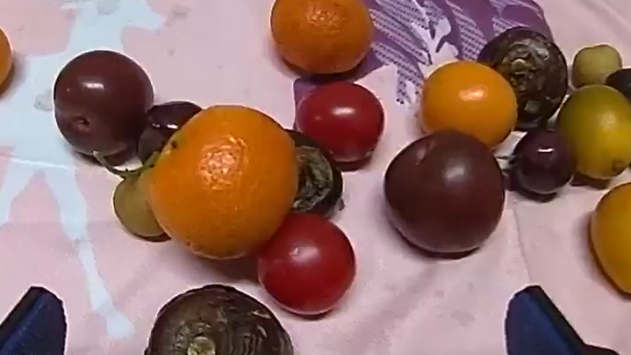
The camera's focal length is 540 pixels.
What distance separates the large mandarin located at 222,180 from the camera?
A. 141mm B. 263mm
A
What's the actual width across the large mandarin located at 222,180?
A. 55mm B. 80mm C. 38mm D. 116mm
C
